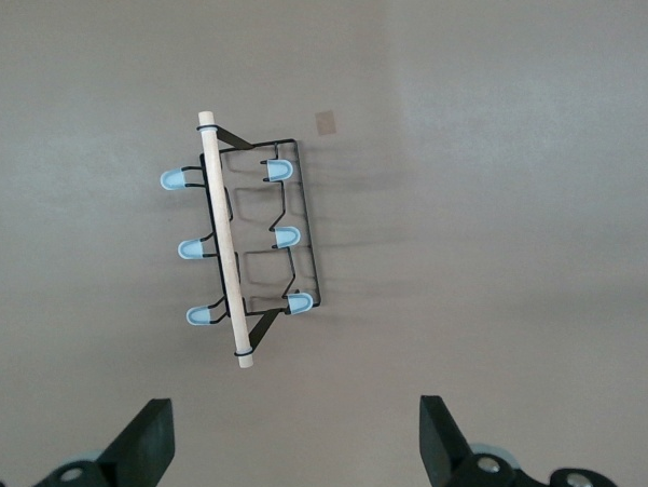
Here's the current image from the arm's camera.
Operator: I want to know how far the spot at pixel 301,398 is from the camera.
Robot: About 59.5 centimeters
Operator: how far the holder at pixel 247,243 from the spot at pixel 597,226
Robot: About 46.8 centimeters
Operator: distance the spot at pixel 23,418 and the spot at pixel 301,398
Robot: About 42.4 centimeters
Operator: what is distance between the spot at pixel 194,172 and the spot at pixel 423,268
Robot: About 33.6 centimeters
